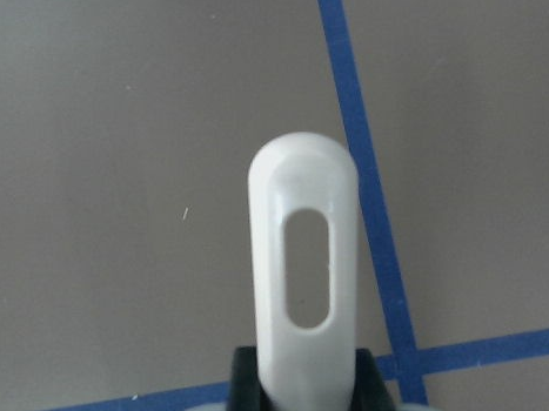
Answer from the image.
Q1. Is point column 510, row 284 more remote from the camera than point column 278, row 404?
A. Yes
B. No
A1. A

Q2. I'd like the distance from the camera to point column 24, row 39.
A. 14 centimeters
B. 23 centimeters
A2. B

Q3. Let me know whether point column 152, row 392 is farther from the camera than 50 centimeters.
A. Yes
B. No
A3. B

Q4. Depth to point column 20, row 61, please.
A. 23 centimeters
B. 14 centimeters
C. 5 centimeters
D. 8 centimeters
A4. A

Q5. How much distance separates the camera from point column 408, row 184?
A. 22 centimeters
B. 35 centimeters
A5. A

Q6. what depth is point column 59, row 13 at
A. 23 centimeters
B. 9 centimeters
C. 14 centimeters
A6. A

